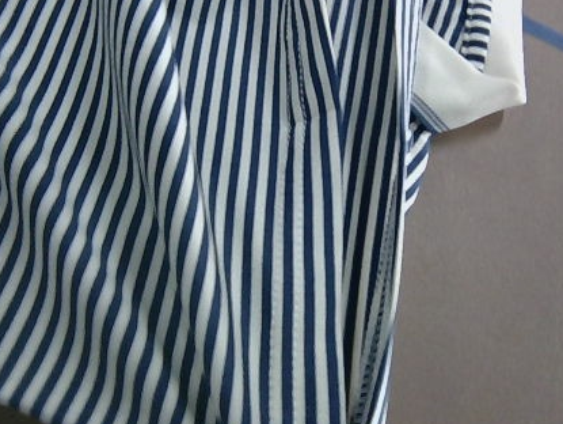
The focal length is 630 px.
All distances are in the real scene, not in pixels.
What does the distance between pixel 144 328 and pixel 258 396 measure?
0.038 meters

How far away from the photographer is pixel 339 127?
21.8 cm

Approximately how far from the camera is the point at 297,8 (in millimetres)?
234

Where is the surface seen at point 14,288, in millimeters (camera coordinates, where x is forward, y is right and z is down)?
(189, -79, 23)

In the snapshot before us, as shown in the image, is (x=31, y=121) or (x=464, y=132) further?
(x=464, y=132)

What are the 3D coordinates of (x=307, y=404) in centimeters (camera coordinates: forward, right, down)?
(17.9, 0.7, 5.4)

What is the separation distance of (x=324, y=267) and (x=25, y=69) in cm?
12.0

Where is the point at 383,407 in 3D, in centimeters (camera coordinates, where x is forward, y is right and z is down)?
(18.2, 2.9, 5.6)

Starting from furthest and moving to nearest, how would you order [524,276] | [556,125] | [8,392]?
[556,125] → [524,276] → [8,392]

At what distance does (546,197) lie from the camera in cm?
25.4

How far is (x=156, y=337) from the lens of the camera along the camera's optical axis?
0.603 ft

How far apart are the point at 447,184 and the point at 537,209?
40mm

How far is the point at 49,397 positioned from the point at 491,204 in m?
0.171

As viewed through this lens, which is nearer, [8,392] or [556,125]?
[8,392]

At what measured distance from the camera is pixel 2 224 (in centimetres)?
19.4

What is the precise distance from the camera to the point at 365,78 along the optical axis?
22.9cm

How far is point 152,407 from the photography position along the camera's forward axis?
179mm

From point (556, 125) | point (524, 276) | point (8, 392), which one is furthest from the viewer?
point (556, 125)

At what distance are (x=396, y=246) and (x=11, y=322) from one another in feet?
0.386

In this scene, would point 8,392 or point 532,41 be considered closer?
point 8,392

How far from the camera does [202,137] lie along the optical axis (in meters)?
0.212

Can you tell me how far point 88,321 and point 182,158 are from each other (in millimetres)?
55

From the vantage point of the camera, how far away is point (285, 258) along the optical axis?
0.195m
